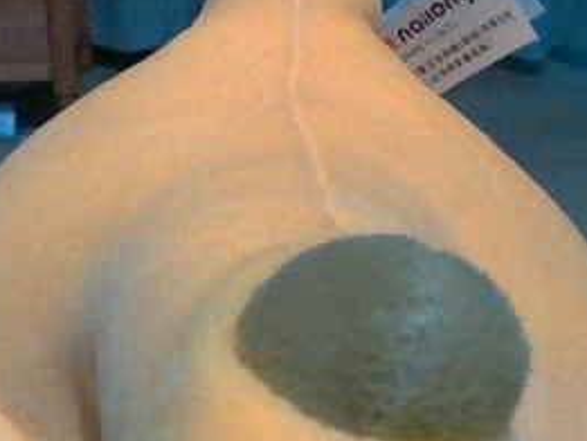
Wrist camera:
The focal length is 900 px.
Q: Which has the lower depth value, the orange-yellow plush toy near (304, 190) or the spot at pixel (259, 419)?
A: spot at pixel (259, 419)
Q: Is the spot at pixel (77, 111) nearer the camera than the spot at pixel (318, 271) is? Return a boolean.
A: false
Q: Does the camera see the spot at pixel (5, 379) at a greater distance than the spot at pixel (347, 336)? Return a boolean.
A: true
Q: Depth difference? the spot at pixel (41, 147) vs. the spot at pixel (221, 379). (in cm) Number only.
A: 7.4
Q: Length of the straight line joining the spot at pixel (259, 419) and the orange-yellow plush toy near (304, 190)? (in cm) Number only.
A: 4.5
